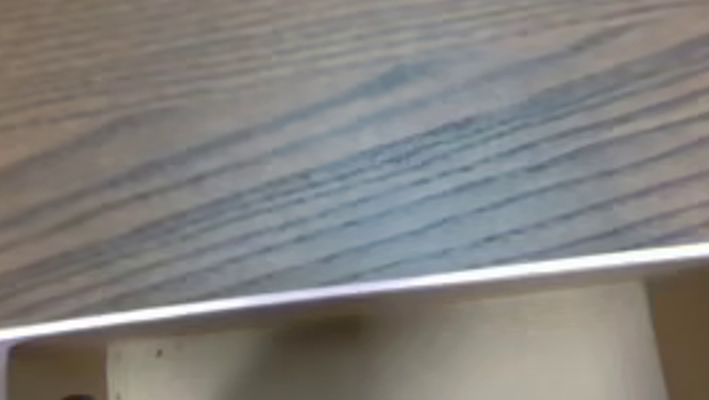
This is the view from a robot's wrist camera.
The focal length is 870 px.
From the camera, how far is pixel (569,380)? Around 11.4 inches.
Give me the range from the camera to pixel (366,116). Close to 12.1 inches.
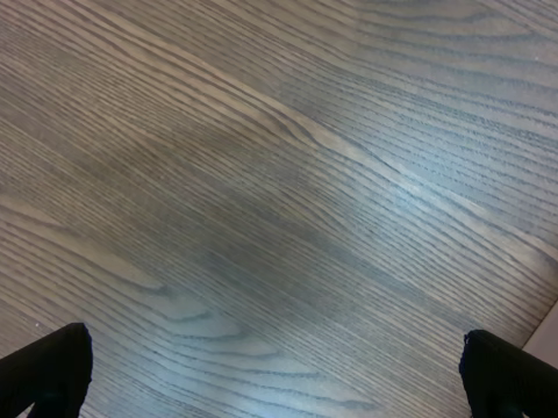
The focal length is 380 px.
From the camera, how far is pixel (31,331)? Around 11.9 inches.
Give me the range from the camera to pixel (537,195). Close to 10.2 inches.
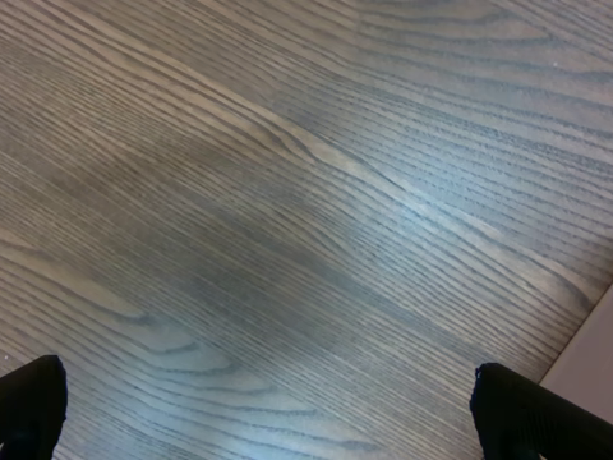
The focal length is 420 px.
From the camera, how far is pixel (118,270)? Around 11.0 inches.
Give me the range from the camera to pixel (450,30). Close to 10.5 inches.
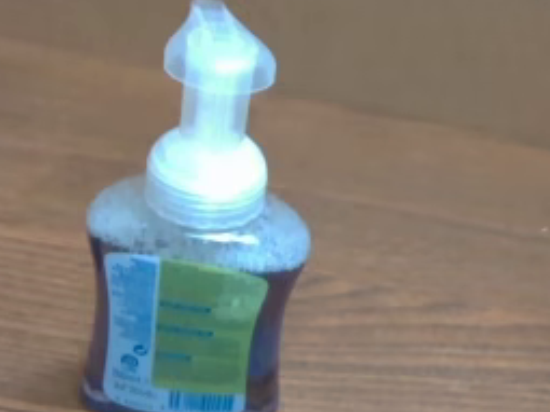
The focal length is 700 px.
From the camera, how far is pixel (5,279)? Around 14.4 inches.
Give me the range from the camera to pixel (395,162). Close to 21.2 inches.
